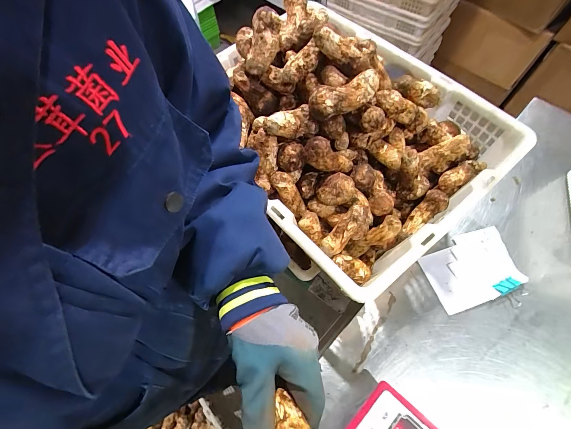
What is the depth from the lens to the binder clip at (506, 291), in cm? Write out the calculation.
Edge pixels: (492, 287), (526, 282)
Actual size across the view ≈ 5.9 cm
Size in pixels = sqrt((526 - 492)^2 + (287 - 282)^2) = 34 px
Focal length ≈ 280 px
Distance = focal length * actual size / size in pixels = 280 * 5.9 / 34 = 48.6 cm
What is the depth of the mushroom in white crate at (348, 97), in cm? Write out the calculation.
Edge pixels: (308, 107), (379, 83)
Actual size across the view ≈ 9.8 cm
Size in pixels = sqrt((379 - 308)^2 + (107 - 83)^2) = 75 px
Distance = focal length * actual size / size in pixels = 280 * 9.8 / 75 = 36.6 cm
